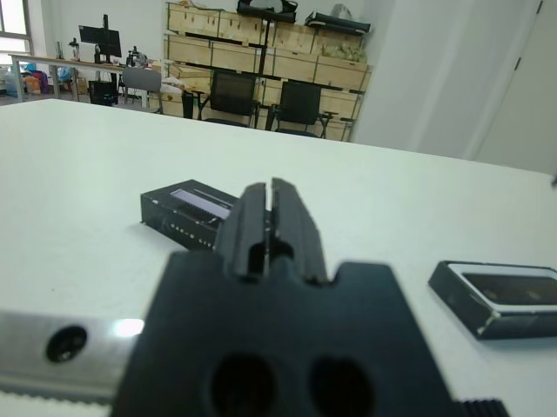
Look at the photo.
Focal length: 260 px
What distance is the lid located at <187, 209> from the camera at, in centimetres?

~18.3 cm

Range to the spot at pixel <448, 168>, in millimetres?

~607 mm

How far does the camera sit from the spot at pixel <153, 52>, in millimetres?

~2734 mm

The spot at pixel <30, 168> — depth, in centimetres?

~27.1 cm

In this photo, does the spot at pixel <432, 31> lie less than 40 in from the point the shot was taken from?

No

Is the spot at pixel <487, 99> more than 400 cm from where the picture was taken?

No

